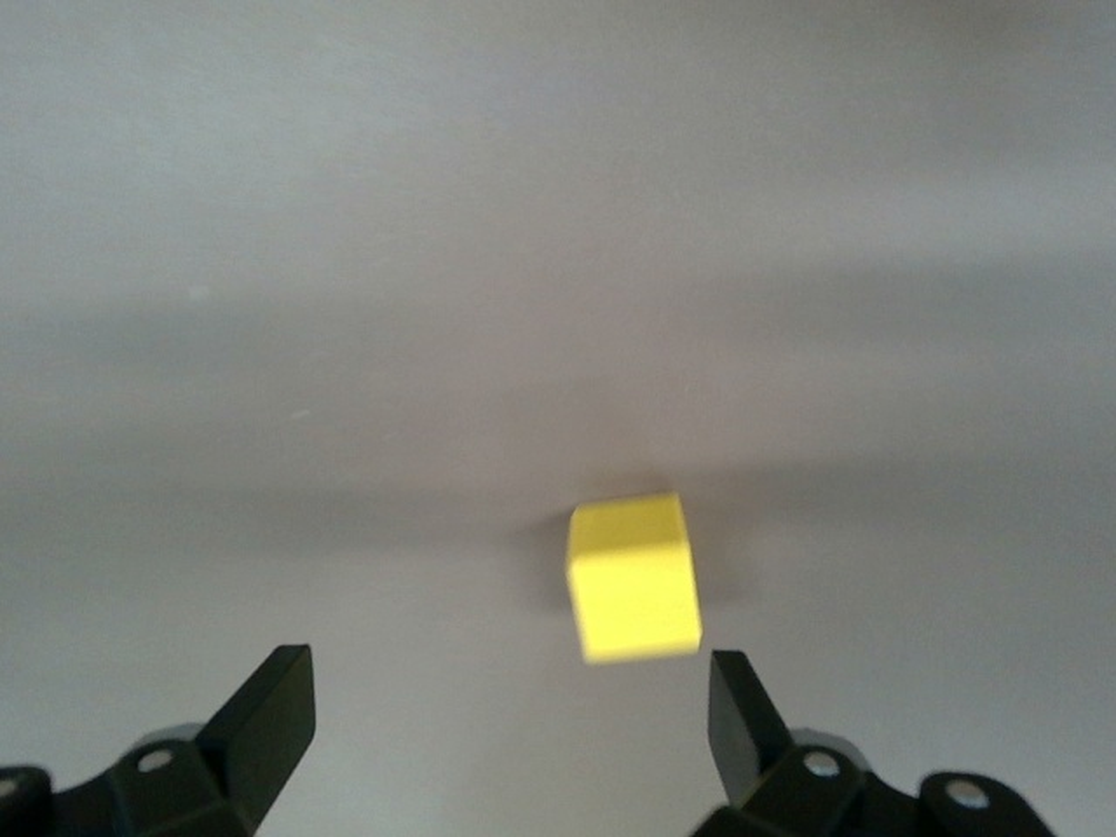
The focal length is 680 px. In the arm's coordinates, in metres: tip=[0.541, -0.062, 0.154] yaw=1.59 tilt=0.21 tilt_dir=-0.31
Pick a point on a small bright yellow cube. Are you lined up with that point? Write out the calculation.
Small bright yellow cube: at (630, 565)
Spot straight below the gripper: (558, 445)
Offset right in the image ≈ 0.032 m
Offset up in the image ≈ -0.037 m
Image right, in the arm's axes = (cos(yaw), sin(yaw)) = (cos(1.59), sin(1.59)) = (-0.019, 1.000)
Image up, in the arm's axes = (-sin(yaw), cos(yaw)) = (-1.000, -0.019)
Move = offset right * image right + offset up * image up = 0.032 * (-0.019, 1.000) + (-0.037) * (-1.000, -0.019) = (0.036, 0.033) m
Target = tip + move = (0.541, -0.062) + (0.036, 0.033) = (0.577, -0.029) m
Length of the move = sqrt(0.036^2 + 0.033^2) = 0.049 m
Lined up (within 0.02 m)? 0.049 >= 0.02, so no
